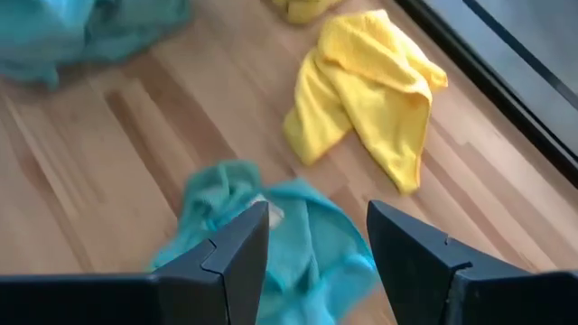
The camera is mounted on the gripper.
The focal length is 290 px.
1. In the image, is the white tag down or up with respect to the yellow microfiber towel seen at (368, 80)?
Down.
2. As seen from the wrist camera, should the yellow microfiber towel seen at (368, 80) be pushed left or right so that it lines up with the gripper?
Left.
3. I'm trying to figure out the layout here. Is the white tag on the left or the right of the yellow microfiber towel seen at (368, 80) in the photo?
Left.
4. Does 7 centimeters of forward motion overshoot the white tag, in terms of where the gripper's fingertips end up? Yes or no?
No.
